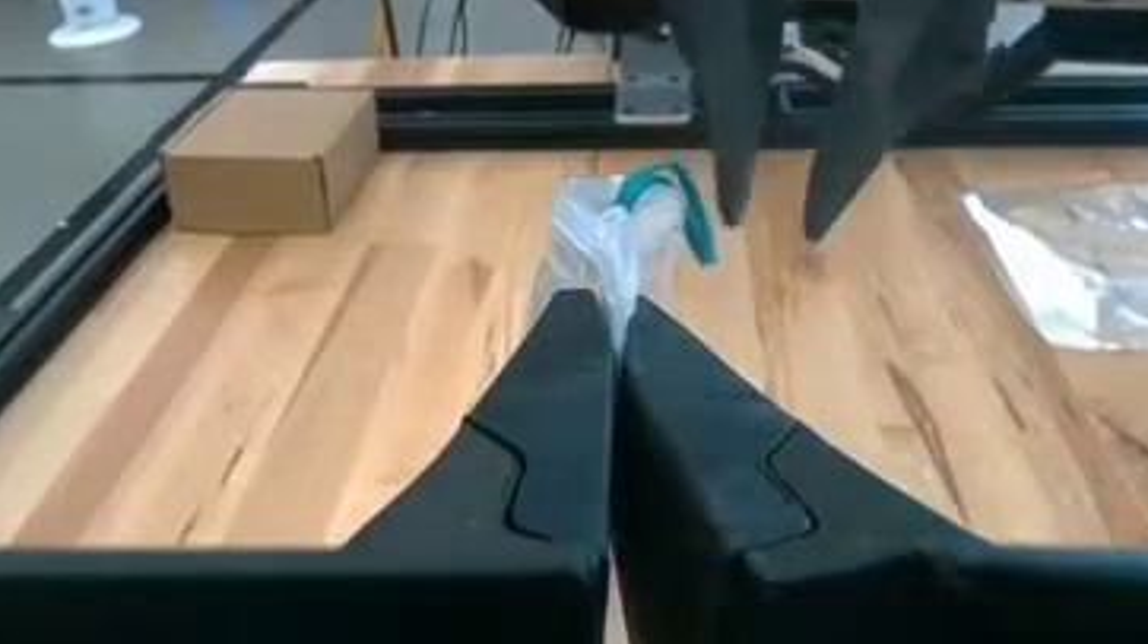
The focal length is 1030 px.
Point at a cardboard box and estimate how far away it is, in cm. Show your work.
Position in the image: (271, 160)
Endpoints: (163, 161), (372, 161)
Size in pixels = 372 − 163 = 209 px
Real size ≈ 12.9 cm
Distance from the camera = focal length × real size ÷ size in pixels = 1030 × 12.9 ÷ 209 = 63.6 cm
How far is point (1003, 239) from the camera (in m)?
0.560
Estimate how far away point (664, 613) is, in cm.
7.5
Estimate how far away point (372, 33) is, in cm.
312.3
